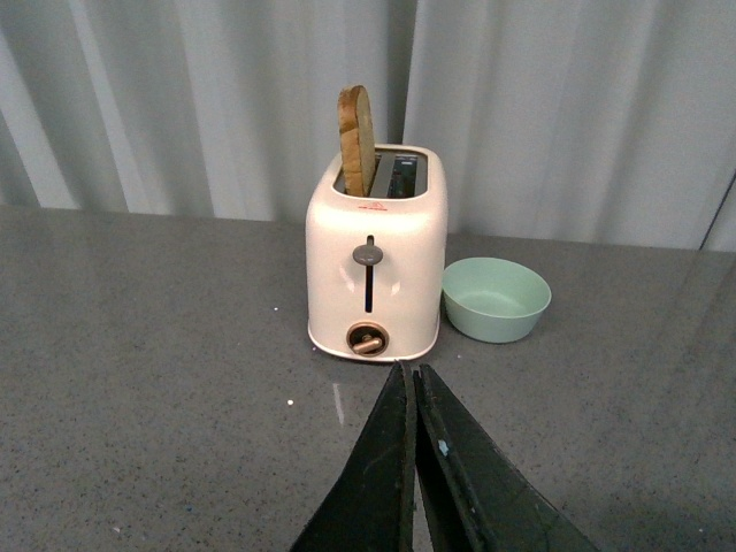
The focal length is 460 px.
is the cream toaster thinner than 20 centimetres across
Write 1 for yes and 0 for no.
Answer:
1
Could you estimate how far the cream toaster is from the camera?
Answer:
36.2 centimetres
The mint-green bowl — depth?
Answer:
55.6 centimetres
